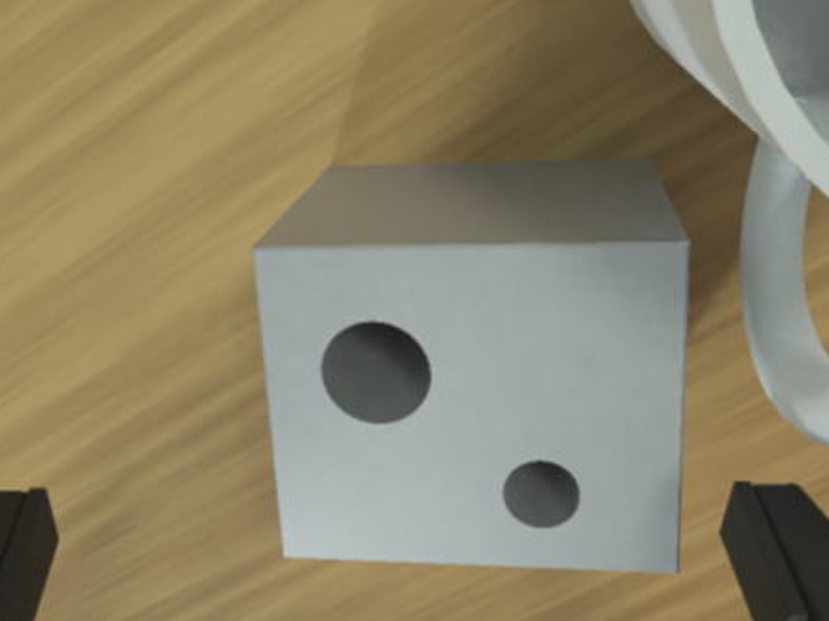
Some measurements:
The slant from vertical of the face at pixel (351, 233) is 0 degrees.
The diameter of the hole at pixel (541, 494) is 1.2 cm.
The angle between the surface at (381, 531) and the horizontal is 0 degrees.
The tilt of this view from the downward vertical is 22 degrees.
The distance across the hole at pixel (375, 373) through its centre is 1.8 cm.
